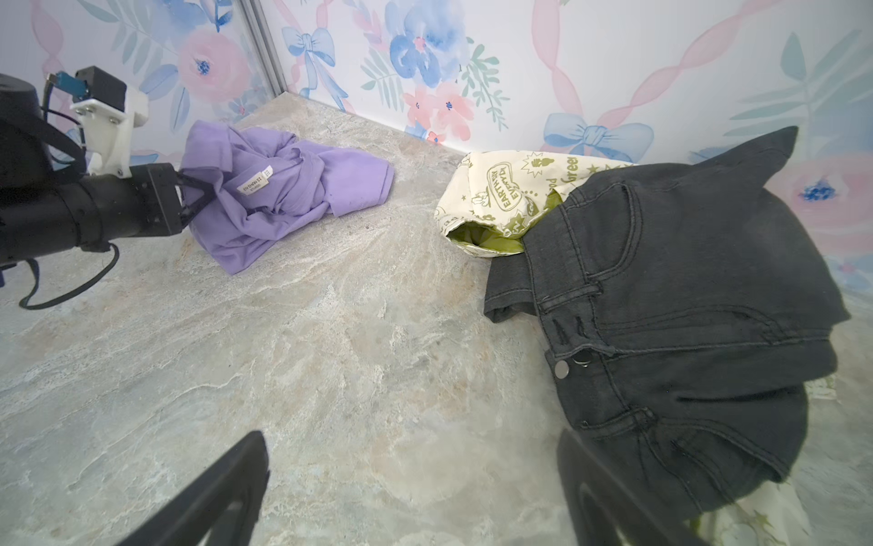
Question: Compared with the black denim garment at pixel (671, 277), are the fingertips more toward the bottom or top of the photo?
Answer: Bottom.

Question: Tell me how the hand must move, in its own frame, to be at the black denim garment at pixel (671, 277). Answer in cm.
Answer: Right: 22.7 cm, down: 3.6 cm, forward: 17.2 cm.

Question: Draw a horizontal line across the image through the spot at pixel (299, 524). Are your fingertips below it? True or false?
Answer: False.

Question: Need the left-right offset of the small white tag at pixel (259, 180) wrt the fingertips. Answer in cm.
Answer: Left: 21.3 cm.

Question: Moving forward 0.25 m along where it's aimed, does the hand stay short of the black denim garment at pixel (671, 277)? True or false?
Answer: False.

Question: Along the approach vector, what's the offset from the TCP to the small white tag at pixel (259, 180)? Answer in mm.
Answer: 381 mm.

